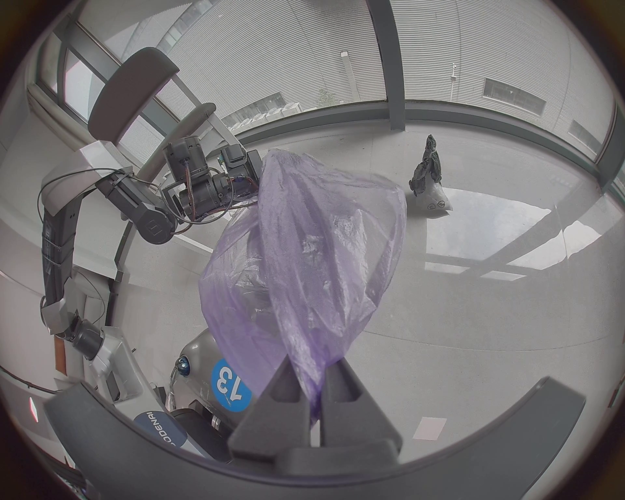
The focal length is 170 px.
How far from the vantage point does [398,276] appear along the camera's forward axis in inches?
16.75

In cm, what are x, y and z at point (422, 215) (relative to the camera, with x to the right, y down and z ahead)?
(33.4, -10.6, 44.6)

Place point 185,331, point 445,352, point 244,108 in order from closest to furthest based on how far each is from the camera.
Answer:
1. point 445,352
2. point 185,331
3. point 244,108

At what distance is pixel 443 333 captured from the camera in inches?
13.05

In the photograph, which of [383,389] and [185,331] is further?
[185,331]

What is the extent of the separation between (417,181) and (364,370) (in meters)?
0.526

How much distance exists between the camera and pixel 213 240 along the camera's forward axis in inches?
30.24

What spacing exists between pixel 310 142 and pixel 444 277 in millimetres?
796

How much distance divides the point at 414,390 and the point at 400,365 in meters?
0.082

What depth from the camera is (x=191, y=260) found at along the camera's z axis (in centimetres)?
80.3

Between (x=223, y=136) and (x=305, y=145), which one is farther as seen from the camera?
(x=305, y=145)

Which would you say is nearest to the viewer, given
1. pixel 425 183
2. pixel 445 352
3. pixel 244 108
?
pixel 445 352

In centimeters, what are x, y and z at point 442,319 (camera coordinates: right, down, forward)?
(33.3, 17.4, 34.5)

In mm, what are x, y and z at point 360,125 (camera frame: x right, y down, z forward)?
(235, -592, 673)

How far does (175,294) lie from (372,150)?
1216 millimetres

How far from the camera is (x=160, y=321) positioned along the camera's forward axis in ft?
2.550

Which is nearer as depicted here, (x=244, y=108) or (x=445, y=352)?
(x=445, y=352)

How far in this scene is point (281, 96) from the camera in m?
0.699

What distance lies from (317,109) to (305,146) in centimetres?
24.2

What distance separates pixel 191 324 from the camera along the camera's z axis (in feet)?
2.183

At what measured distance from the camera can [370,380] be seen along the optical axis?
14.17 inches

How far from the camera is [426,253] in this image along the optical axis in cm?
41.2

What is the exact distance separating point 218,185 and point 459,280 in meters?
0.573
